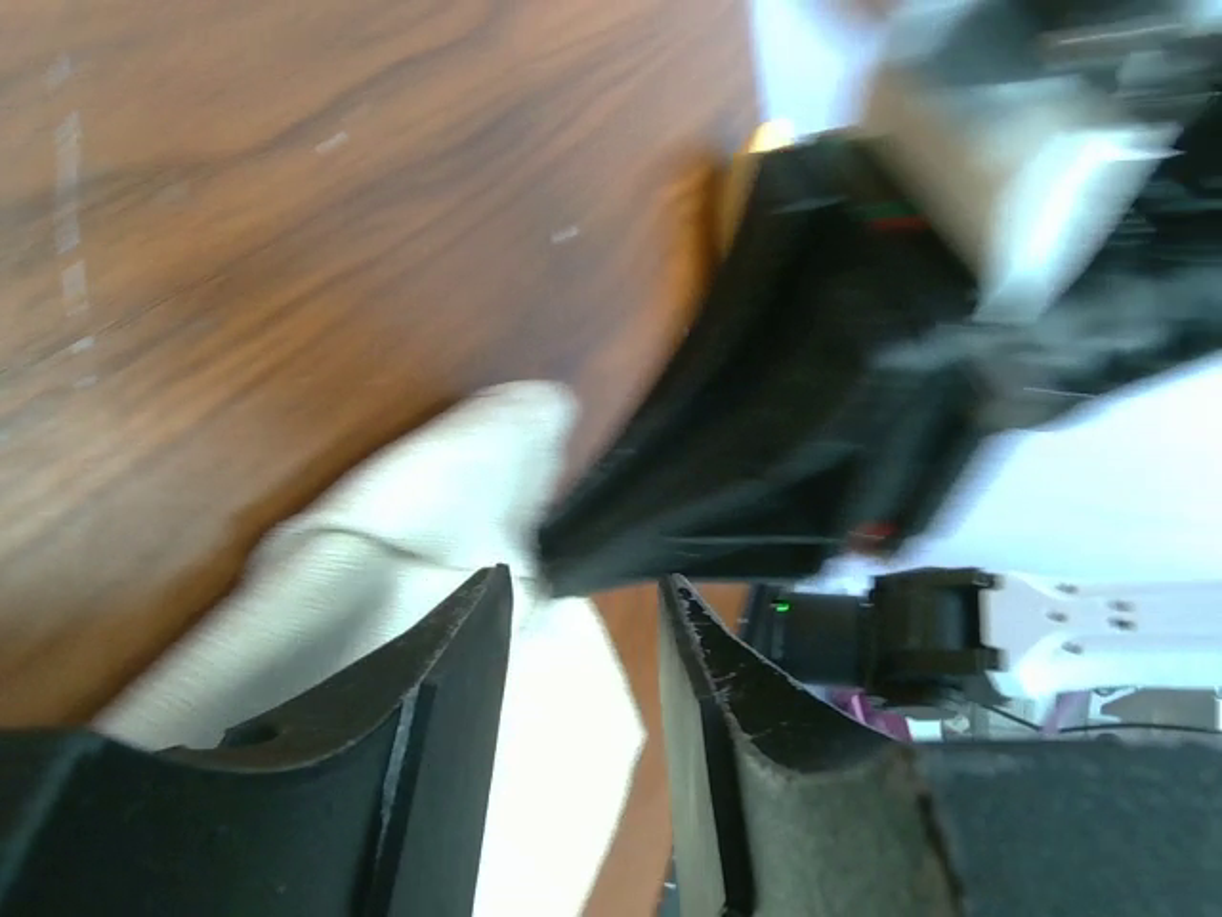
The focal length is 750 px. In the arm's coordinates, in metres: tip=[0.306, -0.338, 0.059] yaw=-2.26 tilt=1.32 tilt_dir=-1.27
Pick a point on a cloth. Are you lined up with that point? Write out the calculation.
Cloth: pixel (447, 505)
Where the gripper would land if lowered vertically: (422, 582)
Gap right in the image ≈ 0.004 m
Gap up in the image ≈ 0.017 m
Image right, in the arm's axes = (cos(yaw), sin(yaw)) = (cos(-2.26), sin(-2.26)) = (-0.636, -0.772)
Image up, in the arm's axes = (-sin(yaw), cos(yaw)) = (0.772, -0.636)
Move = gap right × image right + gap up × image up = 0.004 × (-0.636, -0.772) + 0.017 × (0.772, -0.636) = (0.011, -0.014) m
New position = tip + move = (0.306, -0.338) + (0.011, -0.014) = (0.317, -0.352) m
Length of the move = √(0.011² + (-0.014)²) = 0.018 m
Lined up (within 0.02 m)? 0.018 < 0.02, so yes
